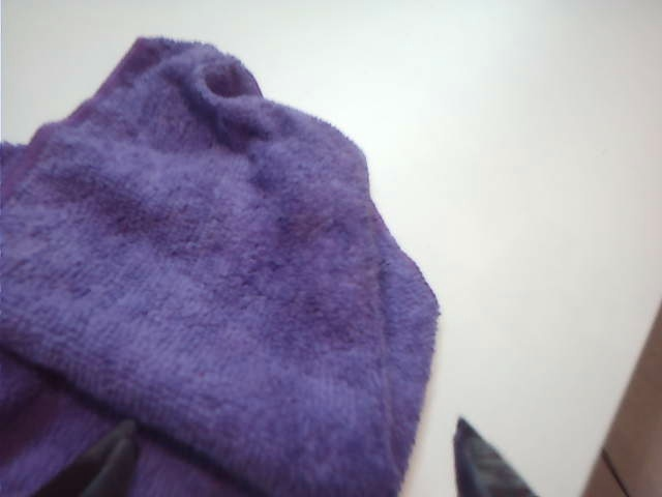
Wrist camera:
1. How far away does the rag near (x=207, y=281) sit from the point where this was shot? Tell me briefly.
The camera is 15.7 cm from the rag near (x=207, y=281).
2. Depth to pixel (x=570, y=283), please. Tell me briefly.
Its depth is about 21.5 cm.
3. Checking: how far is pixel (x=91, y=55) from my camera right now? Tell me briefly.
23.7 cm or so.
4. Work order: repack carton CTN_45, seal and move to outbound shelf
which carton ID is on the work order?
CTN_45
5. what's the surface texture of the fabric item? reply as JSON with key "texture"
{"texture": "fuzzy, terry-like pile"}
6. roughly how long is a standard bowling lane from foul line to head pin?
It's 60 feet, or about 18.3 metres.
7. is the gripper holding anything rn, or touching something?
Nothing is clearly gripped; the jaws are open, with the left one over or against the cloth.
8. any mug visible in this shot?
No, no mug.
